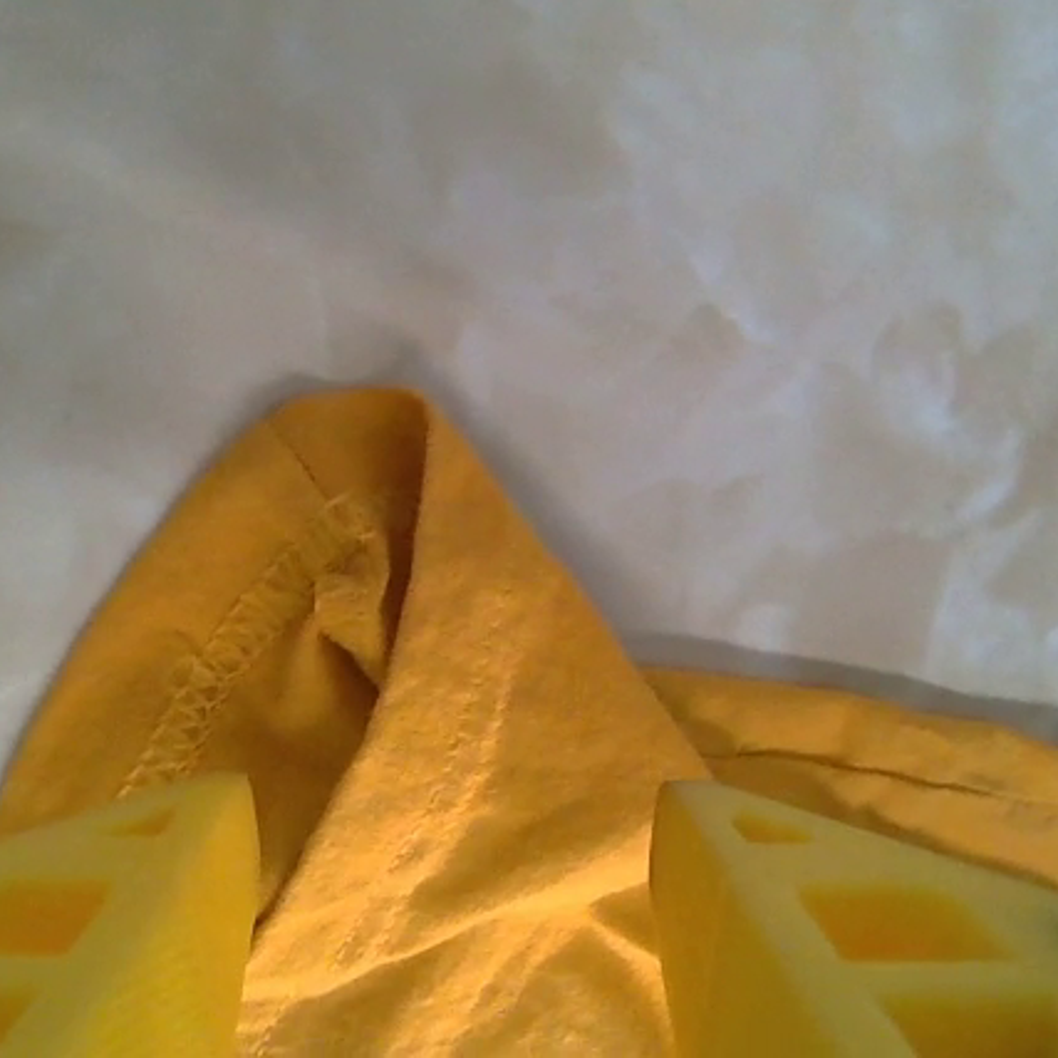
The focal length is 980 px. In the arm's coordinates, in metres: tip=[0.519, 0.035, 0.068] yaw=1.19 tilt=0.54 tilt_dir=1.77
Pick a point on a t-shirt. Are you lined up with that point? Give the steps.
T-shirt: at (417, 690)
Spot straight below the gripper: (327, 693)
Error right in the image: about 0.010 m
Error up in the image: about 0.002 m
Image right, in the arm's axes = (cos(yaw), sin(yaw)) = (cos(1.19), sin(1.19)) = (0.372, 0.928)
Image up, in the arm's axes = (-sin(yaw), cos(yaw)) = (-0.928, 0.372)
Move = error right * image right + error up * image up = 0.010 * (0.372, 0.928) + 0.002 * (-0.928, 0.372) = (0.002, 0.010) m
Goal = tip + move = (0.519, 0.035) + (0.002, 0.010) = (0.521, 0.045) m
Distance to move = sqrt(0.002^2 + 0.010^2) = 0.010 m
Lined up (within 0.02 m)? 0.010 < 0.02, so yes
